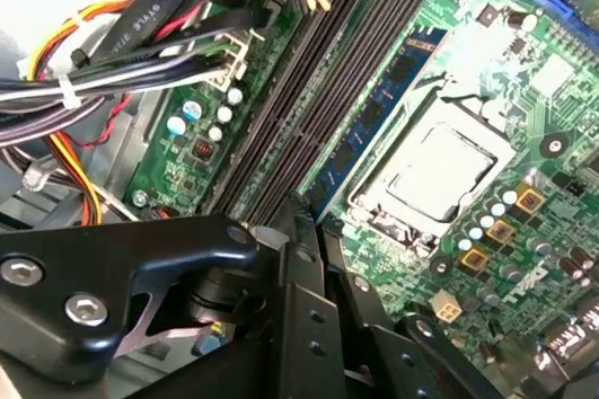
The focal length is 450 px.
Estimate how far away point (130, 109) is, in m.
0.199
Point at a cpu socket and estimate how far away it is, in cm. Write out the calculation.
Location: (447, 154)
Edges: (386, 233), (479, 116)
Size in the image = √((479 - 386)² + (233 - 116)²) = 149 px
Real size ≈ 6.5 cm
Depth = focal length · real size / size in the image = 450 · 6.5 / 149 = 19.6 cm
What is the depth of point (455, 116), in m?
0.185
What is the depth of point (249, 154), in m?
0.192
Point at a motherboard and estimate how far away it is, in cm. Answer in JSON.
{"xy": [449, 126], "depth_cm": 18.8}
